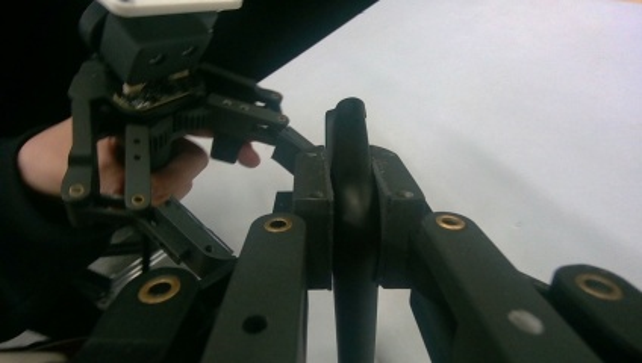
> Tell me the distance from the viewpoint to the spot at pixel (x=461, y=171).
27.5 cm
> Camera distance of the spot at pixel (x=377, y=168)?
9.7 cm
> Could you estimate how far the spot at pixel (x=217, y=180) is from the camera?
39.8 cm
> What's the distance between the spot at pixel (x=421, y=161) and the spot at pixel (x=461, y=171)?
3.6 cm
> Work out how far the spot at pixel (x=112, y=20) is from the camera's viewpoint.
14.7 cm
